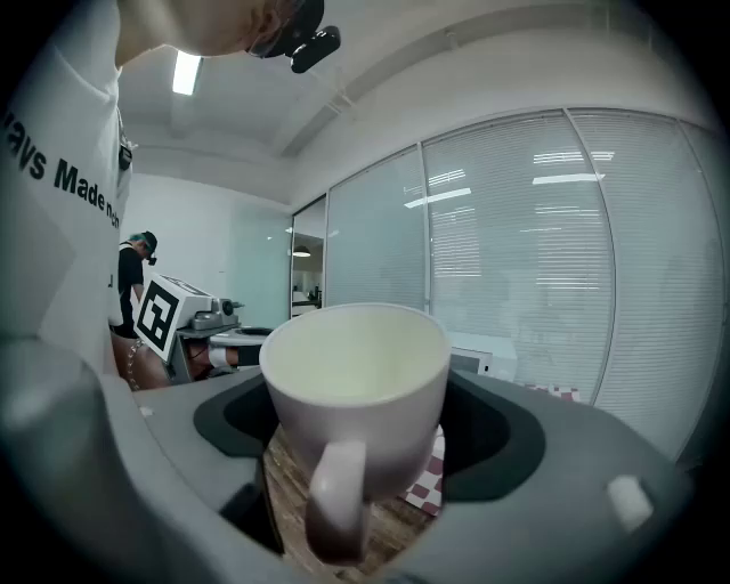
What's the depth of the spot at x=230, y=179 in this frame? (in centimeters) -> About 188.6 centimeters
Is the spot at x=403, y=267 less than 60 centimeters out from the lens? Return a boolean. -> False
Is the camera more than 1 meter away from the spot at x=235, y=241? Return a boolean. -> True
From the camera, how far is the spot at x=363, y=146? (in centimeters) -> About 151.5 centimeters
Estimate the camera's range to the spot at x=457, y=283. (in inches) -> About 38.5 inches
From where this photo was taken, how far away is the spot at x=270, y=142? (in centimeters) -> About 206.4 centimeters
